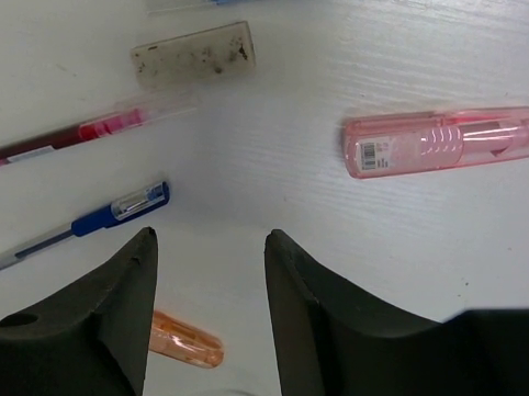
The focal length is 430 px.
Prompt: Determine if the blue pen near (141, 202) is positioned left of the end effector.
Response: yes

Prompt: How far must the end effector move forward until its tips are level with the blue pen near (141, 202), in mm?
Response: 61 millimeters

